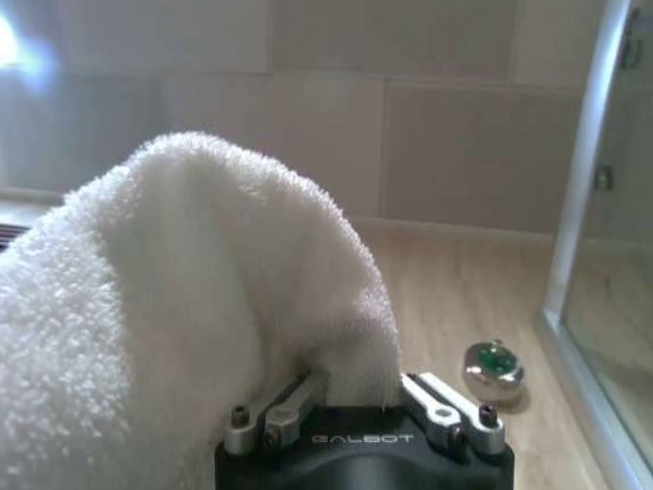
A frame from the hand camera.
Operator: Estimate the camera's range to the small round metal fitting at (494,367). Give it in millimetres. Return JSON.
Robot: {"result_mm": 551}
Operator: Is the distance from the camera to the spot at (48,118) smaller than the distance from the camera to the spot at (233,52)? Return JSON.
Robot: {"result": false}
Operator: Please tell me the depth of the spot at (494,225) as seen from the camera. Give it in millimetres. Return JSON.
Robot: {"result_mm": 986}
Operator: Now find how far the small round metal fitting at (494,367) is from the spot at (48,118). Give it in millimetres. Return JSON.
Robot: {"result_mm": 1356}
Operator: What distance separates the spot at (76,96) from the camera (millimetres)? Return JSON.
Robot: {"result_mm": 1123}
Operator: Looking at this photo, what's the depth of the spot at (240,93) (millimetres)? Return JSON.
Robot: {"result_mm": 1025}
